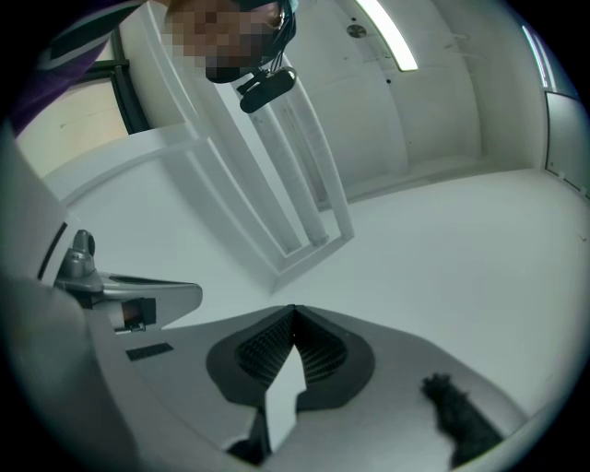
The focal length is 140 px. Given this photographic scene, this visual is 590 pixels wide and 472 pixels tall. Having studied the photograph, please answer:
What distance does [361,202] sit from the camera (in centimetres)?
107.8

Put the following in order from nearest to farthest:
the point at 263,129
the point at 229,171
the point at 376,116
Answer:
the point at 263,129
the point at 229,171
the point at 376,116

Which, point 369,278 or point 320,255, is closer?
point 369,278

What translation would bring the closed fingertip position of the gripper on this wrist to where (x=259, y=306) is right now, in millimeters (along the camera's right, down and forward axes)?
(-215, 349, 645)

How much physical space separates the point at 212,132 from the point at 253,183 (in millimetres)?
447

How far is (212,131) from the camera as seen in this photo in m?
0.686

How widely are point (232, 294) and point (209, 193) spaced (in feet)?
1.807

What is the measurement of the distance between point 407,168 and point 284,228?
5.781ft

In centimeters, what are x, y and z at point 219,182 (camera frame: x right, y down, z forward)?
(-46.9, -33.1, 74.7)

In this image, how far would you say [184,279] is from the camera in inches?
17.79

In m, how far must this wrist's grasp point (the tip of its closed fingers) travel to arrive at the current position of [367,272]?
0.615

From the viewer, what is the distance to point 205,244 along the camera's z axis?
0.580m

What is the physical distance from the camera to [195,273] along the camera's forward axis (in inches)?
19.79

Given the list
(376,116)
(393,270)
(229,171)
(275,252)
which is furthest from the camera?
(376,116)

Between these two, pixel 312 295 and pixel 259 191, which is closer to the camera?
pixel 312 295

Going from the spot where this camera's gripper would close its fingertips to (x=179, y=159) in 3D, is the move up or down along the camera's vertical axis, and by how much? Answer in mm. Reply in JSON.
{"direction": "up", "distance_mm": 447}

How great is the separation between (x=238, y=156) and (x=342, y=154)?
1.700 m

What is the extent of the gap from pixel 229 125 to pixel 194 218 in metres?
0.655

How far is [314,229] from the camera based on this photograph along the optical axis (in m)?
1.001

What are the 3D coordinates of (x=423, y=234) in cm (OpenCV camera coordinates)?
(65.1, -1.6, 57.5)

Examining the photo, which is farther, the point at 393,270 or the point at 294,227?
the point at 294,227

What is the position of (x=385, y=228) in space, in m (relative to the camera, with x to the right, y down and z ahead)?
(0.524, -0.057, 0.746)

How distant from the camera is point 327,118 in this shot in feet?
5.269

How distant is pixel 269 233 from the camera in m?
1.056

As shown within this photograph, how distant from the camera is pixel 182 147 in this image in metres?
0.521

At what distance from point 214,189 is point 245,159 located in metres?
0.293

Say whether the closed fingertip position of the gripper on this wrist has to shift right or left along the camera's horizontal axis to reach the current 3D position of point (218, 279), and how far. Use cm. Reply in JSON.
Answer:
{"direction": "left", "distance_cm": 36.4}
